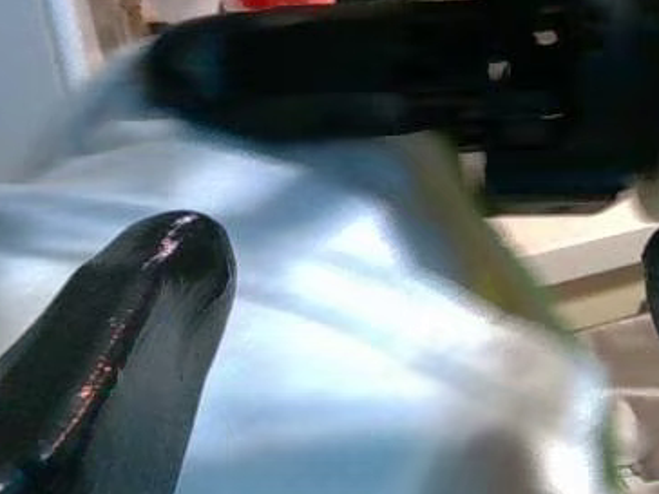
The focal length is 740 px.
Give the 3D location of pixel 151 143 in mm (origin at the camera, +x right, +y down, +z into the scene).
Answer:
(-36, -21, 149)

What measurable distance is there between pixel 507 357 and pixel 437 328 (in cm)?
1.2

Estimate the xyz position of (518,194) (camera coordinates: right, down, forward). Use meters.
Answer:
(0.038, -0.010, 0.144)

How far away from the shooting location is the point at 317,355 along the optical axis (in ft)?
0.36

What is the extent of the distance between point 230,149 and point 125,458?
0.292 feet

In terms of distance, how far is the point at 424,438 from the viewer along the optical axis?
104mm

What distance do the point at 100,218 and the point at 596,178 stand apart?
0.294 feet

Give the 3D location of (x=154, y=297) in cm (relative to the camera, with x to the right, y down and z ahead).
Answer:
(-1.8, 0.5, 7.6)

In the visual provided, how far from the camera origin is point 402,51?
14.0 cm

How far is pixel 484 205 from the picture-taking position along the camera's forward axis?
148 mm

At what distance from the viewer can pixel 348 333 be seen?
0.12 metres

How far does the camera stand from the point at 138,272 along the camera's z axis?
7.9 centimetres

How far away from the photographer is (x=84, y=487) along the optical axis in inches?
2.51

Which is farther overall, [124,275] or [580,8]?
[580,8]

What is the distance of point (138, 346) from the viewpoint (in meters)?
0.07

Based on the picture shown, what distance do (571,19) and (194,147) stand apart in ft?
0.25

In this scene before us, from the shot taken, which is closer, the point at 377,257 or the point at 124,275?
the point at 124,275

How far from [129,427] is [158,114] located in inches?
3.83

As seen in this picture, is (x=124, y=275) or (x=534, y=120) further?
(x=534, y=120)

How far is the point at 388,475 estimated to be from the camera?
0.330 feet
